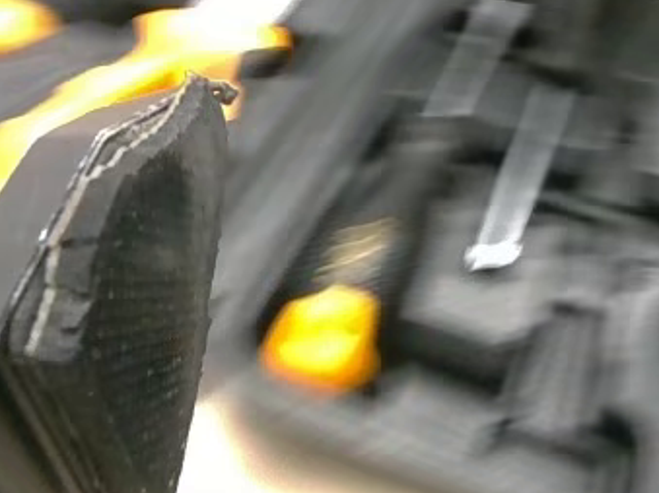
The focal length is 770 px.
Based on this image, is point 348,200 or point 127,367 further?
point 348,200

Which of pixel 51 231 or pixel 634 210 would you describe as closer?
pixel 51 231

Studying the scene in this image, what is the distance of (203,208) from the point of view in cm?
9.2

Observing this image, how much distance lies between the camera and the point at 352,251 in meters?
0.186

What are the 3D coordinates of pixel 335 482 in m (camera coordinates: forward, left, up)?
(0.163, -0.002, -0.048)

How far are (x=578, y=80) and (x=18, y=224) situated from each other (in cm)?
20.1

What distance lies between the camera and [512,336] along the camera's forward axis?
17.5 cm

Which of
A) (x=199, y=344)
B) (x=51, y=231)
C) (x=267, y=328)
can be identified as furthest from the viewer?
(x=267, y=328)

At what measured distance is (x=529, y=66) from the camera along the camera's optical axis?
23.6cm

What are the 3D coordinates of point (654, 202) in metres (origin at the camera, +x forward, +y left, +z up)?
(0.200, -0.089, 0.012)

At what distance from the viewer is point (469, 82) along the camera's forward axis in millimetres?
228

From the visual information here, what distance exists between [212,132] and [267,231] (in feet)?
0.292

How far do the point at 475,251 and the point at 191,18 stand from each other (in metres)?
0.122

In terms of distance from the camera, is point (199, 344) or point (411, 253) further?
point (411, 253)

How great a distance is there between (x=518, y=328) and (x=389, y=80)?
8.8cm

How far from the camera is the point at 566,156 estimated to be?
211mm

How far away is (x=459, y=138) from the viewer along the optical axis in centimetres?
21.3

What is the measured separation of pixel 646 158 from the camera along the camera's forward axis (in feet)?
0.679

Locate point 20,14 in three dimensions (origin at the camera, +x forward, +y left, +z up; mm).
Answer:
(244, 95, 72)

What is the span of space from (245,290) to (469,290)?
0.052 m

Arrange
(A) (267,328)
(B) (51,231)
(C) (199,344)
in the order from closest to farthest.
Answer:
(B) (51,231) < (C) (199,344) < (A) (267,328)

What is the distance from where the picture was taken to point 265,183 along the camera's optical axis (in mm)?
194
